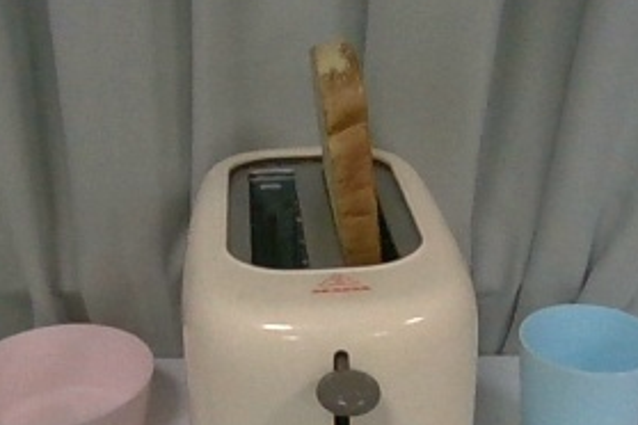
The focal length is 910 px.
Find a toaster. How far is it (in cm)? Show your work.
Pixel: (328, 371)
Edges: (186, 374), (474, 374)
Size in the image = 474 - 186 = 288 px
True size ~ 12.2 cm
Distance = focal length * true size / size in the image = 910 * 12.2 / 288 = 38.5 cm
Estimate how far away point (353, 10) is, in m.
0.504
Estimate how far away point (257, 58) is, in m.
0.514
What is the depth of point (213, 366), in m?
0.375
